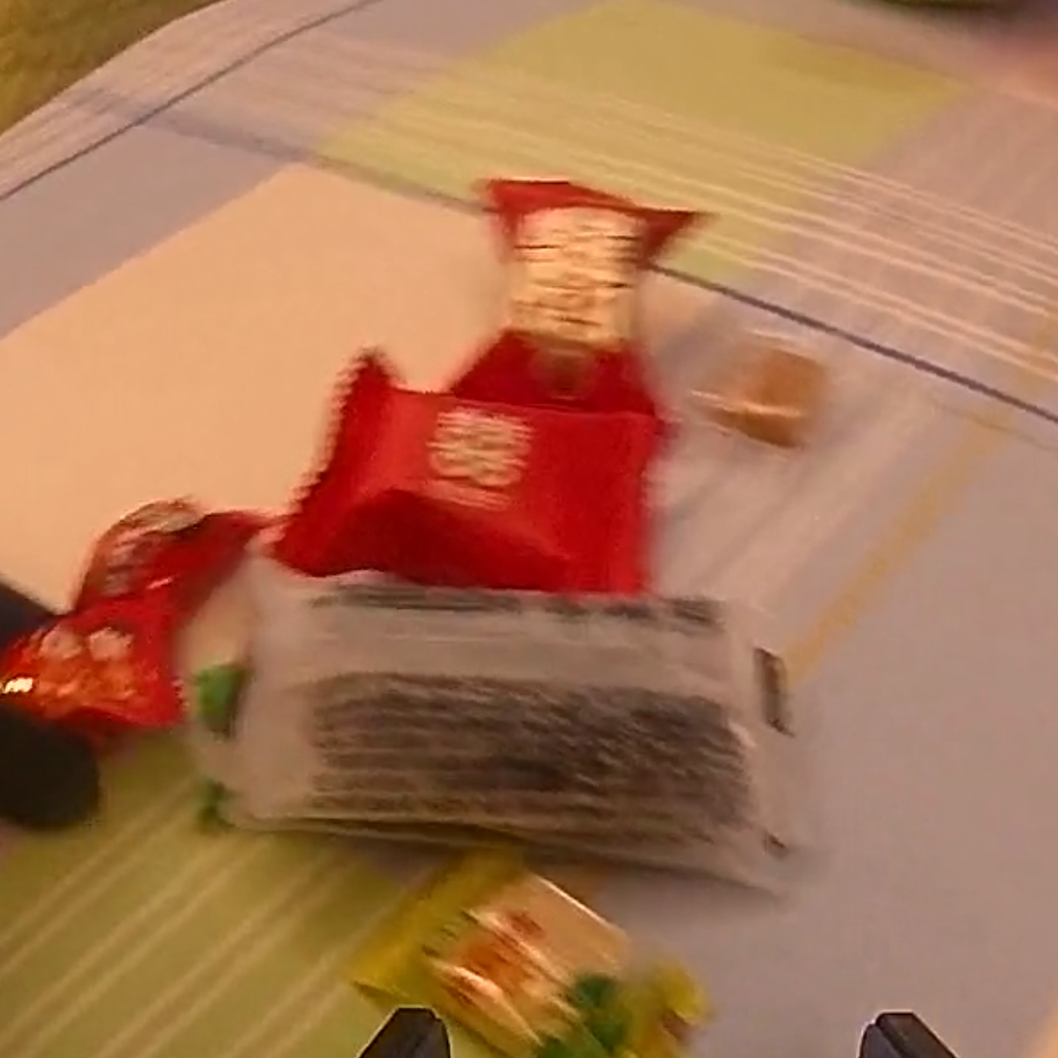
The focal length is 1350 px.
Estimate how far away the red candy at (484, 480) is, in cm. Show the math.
True size ≈ 5.9 cm
Endpoints: (324, 464), (646, 498)
Size in pixels = √((646 − 324)² + (498 − 464)²) = 324 px
Distance = focal length × true size ÷ size in pixels = 1350 × 5.9 ÷ 324 = 24.6 cm
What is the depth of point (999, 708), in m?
0.229
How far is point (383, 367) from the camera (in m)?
0.240
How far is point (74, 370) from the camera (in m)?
0.294
